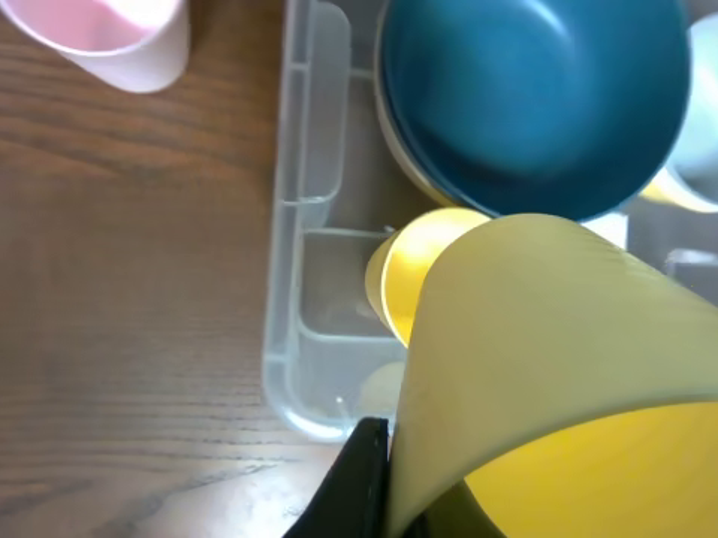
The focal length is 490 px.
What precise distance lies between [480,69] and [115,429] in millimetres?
308

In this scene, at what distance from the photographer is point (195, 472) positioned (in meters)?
0.305

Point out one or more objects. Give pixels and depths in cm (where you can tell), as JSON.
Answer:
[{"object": "pink cup", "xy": [103, 35], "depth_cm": 27.4}, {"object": "yellow cup", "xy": [590, 372]}]

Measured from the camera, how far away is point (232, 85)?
304mm

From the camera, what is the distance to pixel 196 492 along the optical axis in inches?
12.01

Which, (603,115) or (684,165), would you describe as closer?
(603,115)

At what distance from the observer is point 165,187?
11.74 inches

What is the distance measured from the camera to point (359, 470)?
0.234ft

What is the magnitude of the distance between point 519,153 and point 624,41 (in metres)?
0.081

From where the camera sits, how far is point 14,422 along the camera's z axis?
0.286m

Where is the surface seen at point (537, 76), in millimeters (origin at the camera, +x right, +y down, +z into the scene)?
(109, -117, 290)

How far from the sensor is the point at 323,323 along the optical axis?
31.6 cm

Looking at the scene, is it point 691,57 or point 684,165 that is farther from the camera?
point 684,165

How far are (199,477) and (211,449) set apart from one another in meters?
0.019

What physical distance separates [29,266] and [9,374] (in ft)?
0.205

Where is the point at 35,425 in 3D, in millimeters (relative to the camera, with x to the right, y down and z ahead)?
(-187, 90, 288)

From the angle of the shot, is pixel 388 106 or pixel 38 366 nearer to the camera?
pixel 388 106

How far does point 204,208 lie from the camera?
30.3cm
